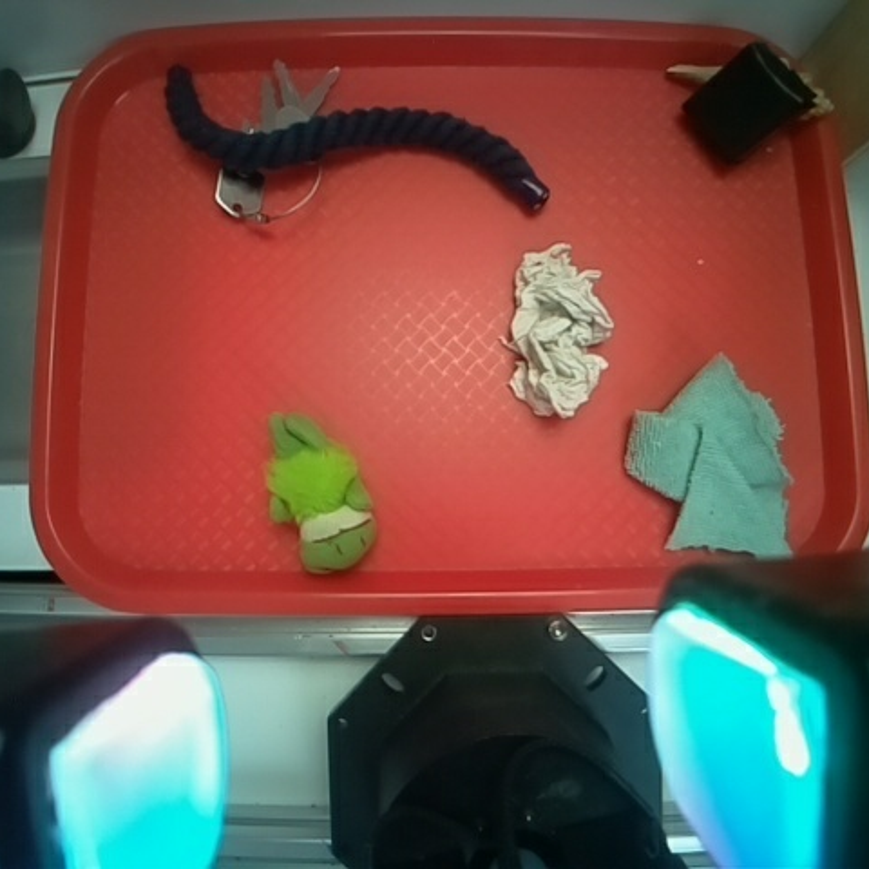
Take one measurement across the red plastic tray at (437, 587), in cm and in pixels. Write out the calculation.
Real size ≈ 40.6 cm
Edge pixels: (39, 323), (857, 309)
Apparent size = √((857 − 39)² + (323 − 309)²) = 818 px
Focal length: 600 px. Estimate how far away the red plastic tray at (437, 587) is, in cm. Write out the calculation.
Distance = focal length × real size ÷ apparent size = 600 × 40.6 ÷ 818 = 29.8 cm
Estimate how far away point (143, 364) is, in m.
0.29
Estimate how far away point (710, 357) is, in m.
0.29
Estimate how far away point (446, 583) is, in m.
0.28
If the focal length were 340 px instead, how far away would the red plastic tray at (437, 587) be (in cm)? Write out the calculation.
Distance = focal length × real size ÷ apparent size = 340 × 40.6 ÷ 818 = 16.9 cm
